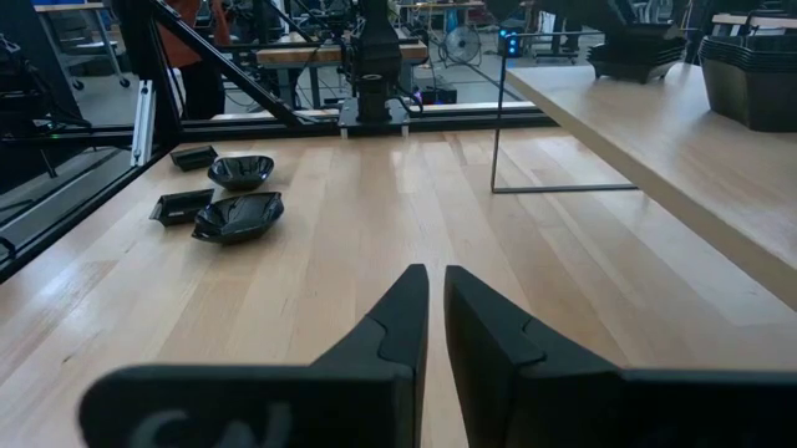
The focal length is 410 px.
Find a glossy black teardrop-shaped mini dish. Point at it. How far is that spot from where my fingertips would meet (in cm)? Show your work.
Where the fingertips would meet: pixel (436, 295), depth ≈ 10.9 cm
Glossy black teardrop-shaped mini dish: pixel (239, 173), depth ≈ 56.0 cm
Forward = object depth - fingertip depth = 56.0 - 10.9 = 45.1 cm
Right of the fingertips ≈ -22.9 cm
Down from the fingertips ≈ -9.2 cm
Distance = √(forward² + right² + down²) = √(45.1² + (-22.9)² + (-9.2)²) = 51.4 cm
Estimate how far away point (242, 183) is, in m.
0.550
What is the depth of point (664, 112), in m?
0.360
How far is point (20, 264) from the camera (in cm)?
42.0
